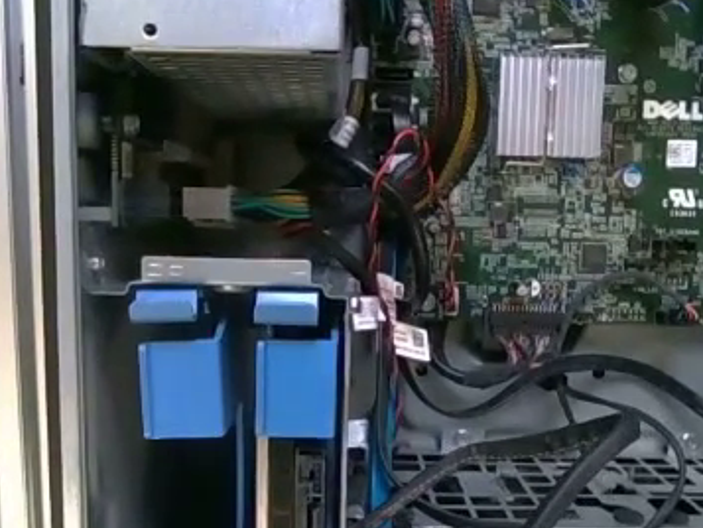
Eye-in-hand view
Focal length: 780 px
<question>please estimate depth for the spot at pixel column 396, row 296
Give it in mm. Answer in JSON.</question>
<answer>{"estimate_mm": 297}</answer>
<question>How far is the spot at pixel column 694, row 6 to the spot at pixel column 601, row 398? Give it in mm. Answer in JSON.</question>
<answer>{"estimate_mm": 175}</answer>
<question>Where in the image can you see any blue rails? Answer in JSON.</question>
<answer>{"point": [170, 373]}</answer>
